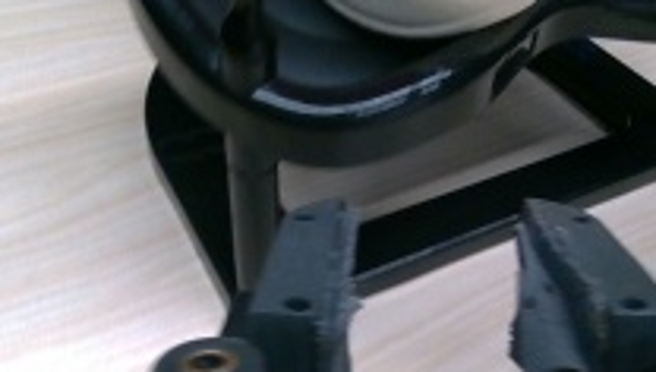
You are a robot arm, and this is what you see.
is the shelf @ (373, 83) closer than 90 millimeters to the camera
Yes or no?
no

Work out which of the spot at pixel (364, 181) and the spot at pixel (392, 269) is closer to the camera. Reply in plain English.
The spot at pixel (392, 269), I think.

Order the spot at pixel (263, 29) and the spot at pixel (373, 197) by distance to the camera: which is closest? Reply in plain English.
The spot at pixel (263, 29) is closer.

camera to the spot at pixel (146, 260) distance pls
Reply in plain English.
Approximately 289 millimeters.

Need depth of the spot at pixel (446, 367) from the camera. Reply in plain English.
About 253 millimeters from the camera.

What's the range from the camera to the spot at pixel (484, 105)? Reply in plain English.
It's about 217 millimeters away.

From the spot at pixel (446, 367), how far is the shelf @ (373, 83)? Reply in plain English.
Close to 116 millimeters.

